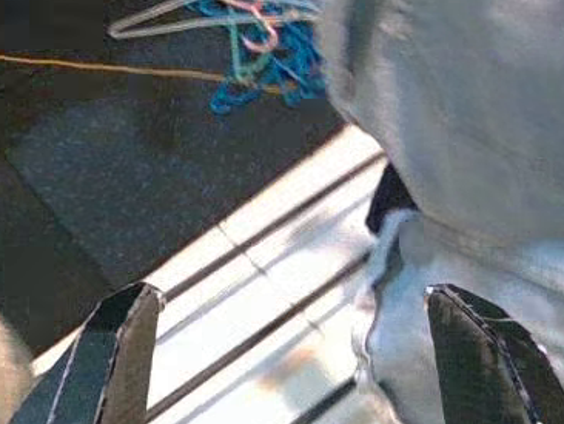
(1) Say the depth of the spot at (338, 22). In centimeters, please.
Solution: 32.0 cm
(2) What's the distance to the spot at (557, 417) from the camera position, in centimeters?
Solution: 7.7 cm
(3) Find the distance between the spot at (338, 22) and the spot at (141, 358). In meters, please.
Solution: 0.256 m
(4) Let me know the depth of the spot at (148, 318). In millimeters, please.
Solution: 105 mm
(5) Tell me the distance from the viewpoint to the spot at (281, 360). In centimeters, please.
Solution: 84.6 cm
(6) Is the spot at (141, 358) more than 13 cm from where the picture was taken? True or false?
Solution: false
